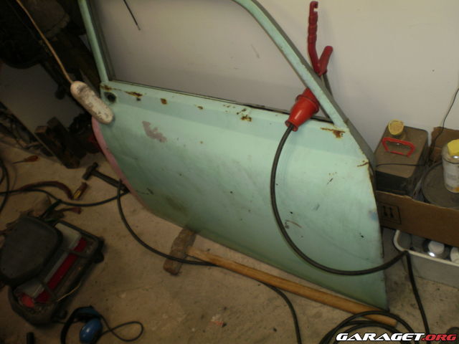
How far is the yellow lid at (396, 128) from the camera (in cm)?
143.9
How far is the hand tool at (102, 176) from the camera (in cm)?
238.7
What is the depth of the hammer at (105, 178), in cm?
238.7
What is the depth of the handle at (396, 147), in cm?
139.8
